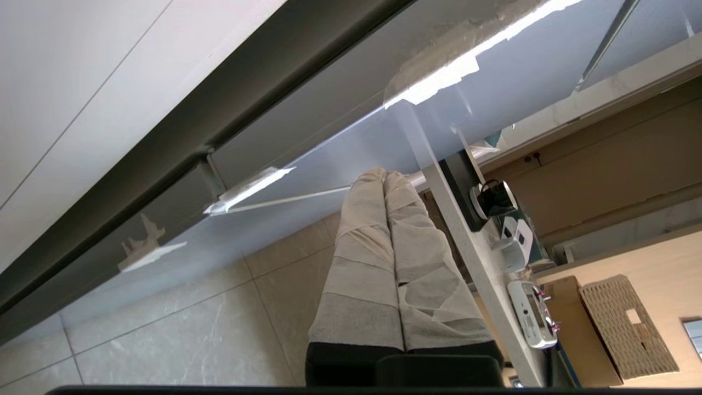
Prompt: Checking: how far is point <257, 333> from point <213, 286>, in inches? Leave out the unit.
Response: 9.1

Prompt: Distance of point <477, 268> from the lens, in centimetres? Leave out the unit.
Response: 87.9

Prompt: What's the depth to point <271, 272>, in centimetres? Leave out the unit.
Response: 148.2

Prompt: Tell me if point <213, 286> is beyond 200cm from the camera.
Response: No

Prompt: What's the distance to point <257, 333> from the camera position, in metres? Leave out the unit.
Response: 1.287

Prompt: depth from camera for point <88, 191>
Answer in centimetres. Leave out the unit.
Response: 41.8

